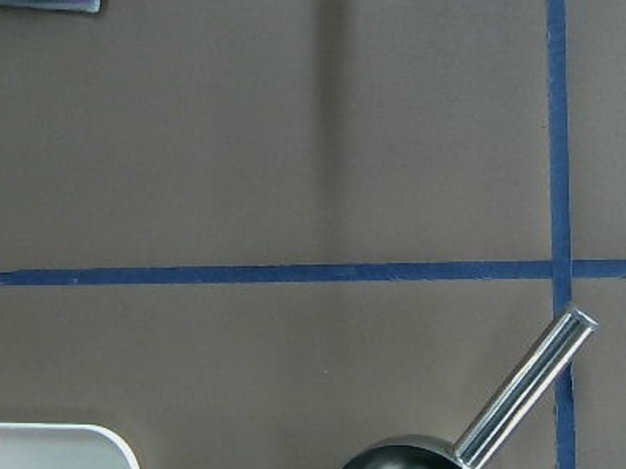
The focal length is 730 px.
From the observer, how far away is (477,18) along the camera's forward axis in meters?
0.416

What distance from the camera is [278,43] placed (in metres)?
0.444

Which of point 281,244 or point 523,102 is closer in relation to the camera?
point 523,102

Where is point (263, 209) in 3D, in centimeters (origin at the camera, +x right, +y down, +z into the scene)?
(-2.9, -1.5, 43.8)

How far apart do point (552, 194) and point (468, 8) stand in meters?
0.118

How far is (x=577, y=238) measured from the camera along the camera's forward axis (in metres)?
0.393

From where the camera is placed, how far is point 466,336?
15.90 inches

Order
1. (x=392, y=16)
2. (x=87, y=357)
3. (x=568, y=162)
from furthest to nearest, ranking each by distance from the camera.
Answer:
(x=87, y=357) → (x=392, y=16) → (x=568, y=162)

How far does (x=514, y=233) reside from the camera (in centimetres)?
40.2

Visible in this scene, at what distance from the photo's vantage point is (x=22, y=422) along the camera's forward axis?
0.465 m

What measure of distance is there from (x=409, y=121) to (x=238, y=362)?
6.79 inches

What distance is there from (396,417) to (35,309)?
0.231 m

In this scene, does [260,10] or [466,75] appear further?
[260,10]

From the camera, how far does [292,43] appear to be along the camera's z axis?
442 millimetres

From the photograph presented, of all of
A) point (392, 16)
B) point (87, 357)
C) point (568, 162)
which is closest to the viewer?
point (568, 162)

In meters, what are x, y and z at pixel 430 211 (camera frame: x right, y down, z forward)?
(0.067, -0.013, 0.414)

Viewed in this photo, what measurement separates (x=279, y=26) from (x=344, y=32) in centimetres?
4.0

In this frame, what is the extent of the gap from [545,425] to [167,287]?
0.766ft

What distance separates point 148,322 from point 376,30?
0.722ft

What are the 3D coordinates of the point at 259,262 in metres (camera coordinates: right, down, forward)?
(-0.031, 0.016, 0.437)

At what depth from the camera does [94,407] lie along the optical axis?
45.4cm

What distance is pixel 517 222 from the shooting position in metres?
0.402

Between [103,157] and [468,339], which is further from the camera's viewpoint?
[103,157]
